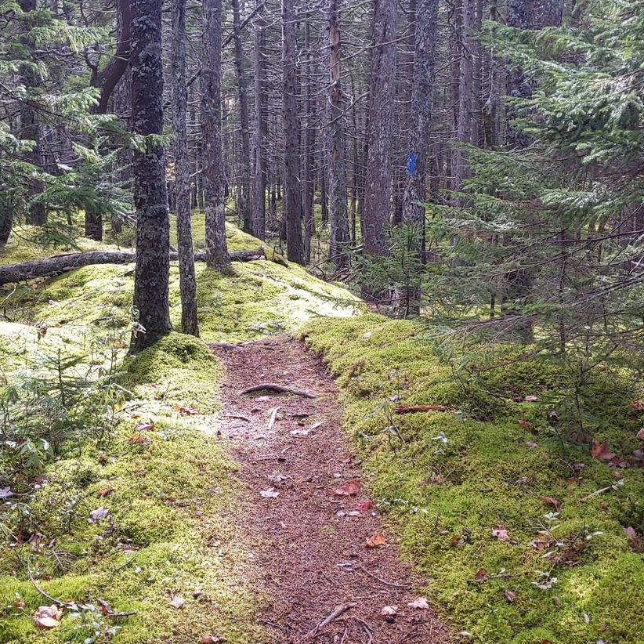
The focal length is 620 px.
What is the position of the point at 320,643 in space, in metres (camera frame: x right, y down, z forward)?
(-0.01, 1.97, 3.93)

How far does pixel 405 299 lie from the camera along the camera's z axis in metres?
10.5

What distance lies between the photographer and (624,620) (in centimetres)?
363

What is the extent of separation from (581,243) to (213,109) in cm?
957

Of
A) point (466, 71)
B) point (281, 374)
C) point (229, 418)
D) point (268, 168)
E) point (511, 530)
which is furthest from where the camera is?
point (268, 168)

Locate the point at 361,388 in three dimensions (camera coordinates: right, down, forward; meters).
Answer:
(0.47, 0.79, 7.49)

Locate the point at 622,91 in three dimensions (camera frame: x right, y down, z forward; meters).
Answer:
(2.26, -1.74, 4.65)

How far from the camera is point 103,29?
38.8 feet

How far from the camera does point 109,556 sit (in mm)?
4414

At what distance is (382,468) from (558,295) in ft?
7.24

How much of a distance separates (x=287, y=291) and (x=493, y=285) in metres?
7.55

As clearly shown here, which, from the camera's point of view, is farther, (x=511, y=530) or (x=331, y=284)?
(x=331, y=284)

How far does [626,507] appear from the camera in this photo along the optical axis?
180 inches

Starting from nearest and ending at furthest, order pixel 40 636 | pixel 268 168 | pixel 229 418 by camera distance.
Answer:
pixel 40 636 → pixel 229 418 → pixel 268 168

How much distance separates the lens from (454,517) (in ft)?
15.8

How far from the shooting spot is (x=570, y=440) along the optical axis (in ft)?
18.0

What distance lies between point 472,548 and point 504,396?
217cm

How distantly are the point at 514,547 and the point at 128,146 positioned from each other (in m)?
5.69

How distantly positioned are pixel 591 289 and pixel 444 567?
2.62 metres

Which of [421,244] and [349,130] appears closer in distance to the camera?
[421,244]

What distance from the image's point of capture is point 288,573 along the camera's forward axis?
458 centimetres

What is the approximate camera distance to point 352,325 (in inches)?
392

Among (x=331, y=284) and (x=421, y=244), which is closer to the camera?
(x=421, y=244)
